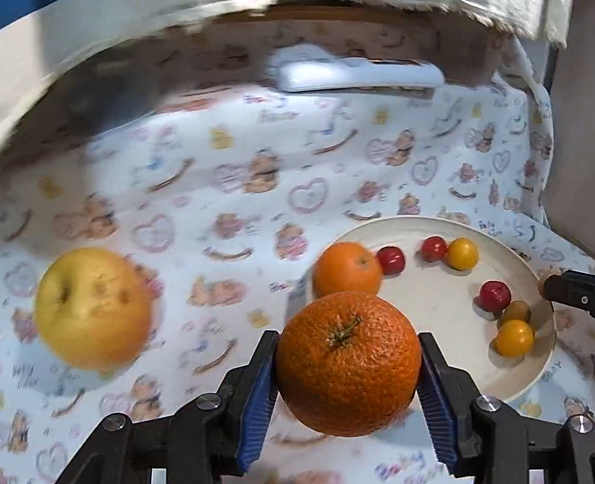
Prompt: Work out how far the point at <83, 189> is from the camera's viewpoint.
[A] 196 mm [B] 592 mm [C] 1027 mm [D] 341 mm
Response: [A]

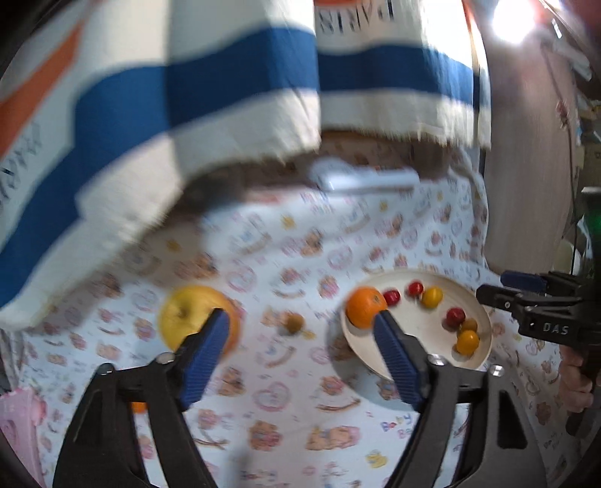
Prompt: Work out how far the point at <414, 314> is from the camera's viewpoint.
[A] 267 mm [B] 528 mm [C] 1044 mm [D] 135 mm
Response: [A]

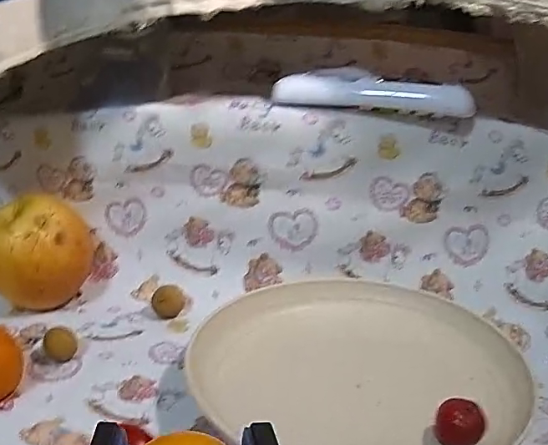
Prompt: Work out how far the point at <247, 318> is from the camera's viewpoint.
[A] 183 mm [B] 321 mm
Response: [B]

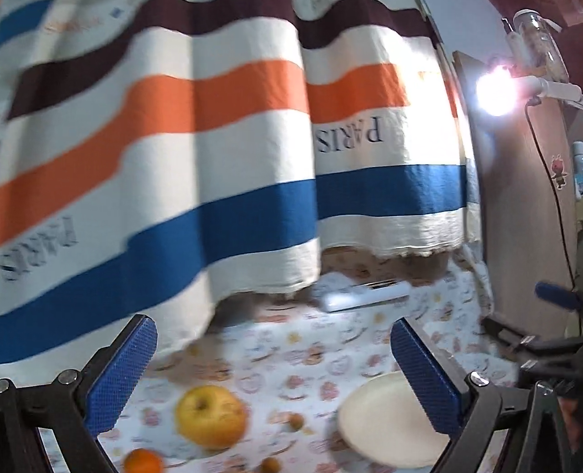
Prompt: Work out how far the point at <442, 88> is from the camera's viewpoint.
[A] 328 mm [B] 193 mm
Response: [A]

